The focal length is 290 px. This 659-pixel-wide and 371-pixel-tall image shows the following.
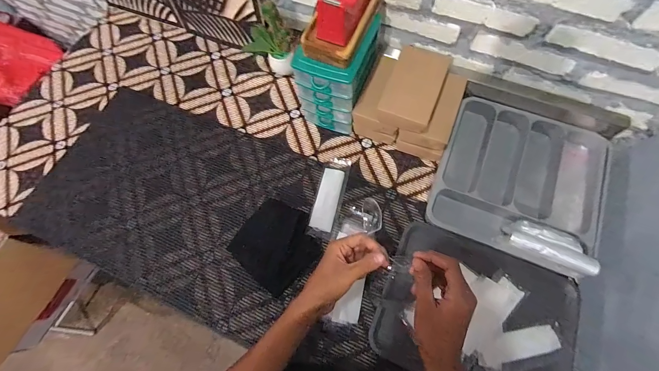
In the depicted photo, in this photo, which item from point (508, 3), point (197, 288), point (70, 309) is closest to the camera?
point (508, 3)

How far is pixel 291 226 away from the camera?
0.659 m

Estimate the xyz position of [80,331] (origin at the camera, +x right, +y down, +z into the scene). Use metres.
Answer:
(-1.143, 0.670, 1.320)

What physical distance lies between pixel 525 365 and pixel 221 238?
0.655 metres

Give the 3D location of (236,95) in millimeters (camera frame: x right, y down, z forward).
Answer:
(-259, -252, 803)

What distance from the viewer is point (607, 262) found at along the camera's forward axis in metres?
0.626

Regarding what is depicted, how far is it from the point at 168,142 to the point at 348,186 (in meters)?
0.480

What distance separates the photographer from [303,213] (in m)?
0.662

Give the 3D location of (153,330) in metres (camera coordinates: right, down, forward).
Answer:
(-0.817, 0.672, 1.337)

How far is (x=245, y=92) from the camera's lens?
0.807 meters

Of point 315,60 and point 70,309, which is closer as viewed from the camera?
point 315,60

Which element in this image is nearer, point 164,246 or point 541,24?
point 541,24

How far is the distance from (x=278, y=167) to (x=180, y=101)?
358 millimetres

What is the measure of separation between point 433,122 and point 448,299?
1.562 ft

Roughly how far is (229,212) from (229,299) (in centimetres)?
19.5

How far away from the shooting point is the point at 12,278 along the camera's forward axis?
788 mm

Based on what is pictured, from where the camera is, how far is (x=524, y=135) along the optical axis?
2.188ft

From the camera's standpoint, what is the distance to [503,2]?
53.5cm

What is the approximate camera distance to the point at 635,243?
0.597m

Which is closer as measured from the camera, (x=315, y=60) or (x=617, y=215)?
(x=315, y=60)

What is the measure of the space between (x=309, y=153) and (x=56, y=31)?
159.4 cm

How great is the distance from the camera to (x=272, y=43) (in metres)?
0.754

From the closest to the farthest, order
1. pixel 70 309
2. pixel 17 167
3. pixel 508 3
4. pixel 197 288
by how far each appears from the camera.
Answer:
pixel 508 3 < pixel 197 288 < pixel 17 167 < pixel 70 309
